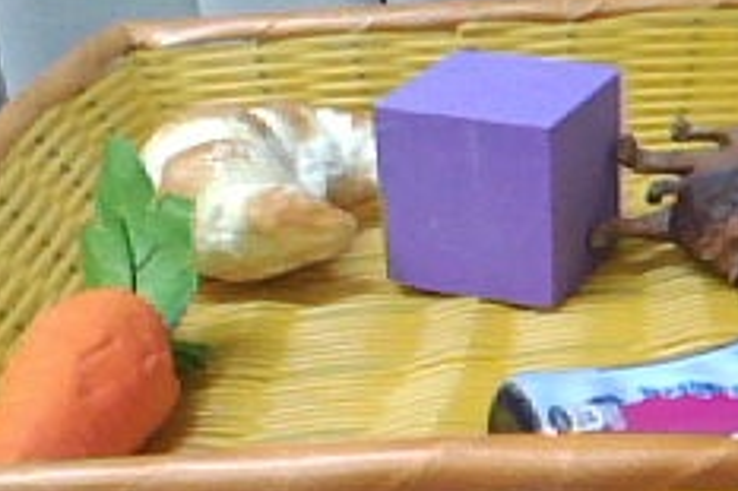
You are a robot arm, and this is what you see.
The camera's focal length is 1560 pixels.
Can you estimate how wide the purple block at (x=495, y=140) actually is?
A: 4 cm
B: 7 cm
B: 7 cm
